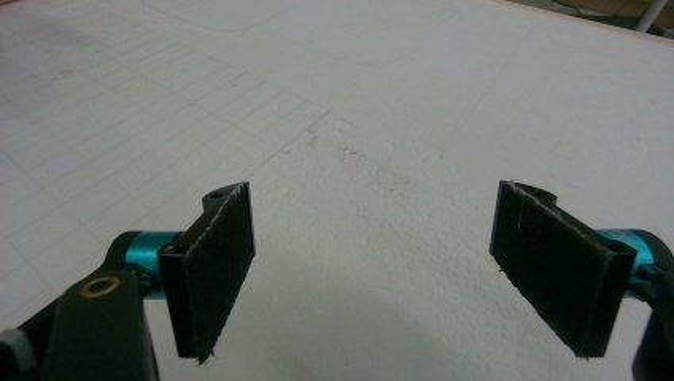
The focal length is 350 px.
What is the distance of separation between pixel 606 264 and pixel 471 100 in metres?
0.19

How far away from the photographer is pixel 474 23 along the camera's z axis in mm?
324

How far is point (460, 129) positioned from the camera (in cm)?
21.5

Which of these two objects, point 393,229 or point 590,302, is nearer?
point 590,302

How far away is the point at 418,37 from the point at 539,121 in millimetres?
132

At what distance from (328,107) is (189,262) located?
178 millimetres

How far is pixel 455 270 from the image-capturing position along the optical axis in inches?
5.91

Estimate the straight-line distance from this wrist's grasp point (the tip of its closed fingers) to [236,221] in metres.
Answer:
0.04

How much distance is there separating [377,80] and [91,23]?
268mm

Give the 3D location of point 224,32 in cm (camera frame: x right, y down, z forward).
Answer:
(-9.8, -13.8, 30.2)

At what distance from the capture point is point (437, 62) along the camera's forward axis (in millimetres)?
271

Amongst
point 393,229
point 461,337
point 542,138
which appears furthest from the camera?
point 542,138

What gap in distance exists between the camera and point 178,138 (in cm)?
20.5

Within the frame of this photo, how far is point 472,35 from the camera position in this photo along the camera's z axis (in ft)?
1.00

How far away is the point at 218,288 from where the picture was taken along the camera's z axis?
0.08m

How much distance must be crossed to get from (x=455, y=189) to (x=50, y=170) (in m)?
0.22

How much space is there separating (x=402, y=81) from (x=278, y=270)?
0.555ft

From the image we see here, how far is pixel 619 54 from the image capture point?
11.29 inches

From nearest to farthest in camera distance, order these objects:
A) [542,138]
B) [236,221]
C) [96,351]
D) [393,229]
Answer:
[96,351] < [236,221] < [393,229] < [542,138]

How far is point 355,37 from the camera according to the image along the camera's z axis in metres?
0.30

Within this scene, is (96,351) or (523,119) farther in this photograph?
(523,119)

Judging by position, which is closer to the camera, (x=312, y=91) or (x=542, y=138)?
(x=542, y=138)

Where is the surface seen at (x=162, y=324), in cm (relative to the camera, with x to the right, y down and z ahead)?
(-6.4, 5.0, 12.7)

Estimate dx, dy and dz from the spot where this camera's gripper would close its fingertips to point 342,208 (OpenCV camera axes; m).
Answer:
(-0.006, 0.003, 0.059)

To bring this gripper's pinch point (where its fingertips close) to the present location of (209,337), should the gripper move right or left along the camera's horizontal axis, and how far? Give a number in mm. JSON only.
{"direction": "left", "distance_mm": 35}

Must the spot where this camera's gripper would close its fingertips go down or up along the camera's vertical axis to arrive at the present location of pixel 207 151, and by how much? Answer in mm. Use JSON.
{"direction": "up", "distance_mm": 29}

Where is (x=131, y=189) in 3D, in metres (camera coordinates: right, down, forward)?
(-0.106, 0.000, 0.178)
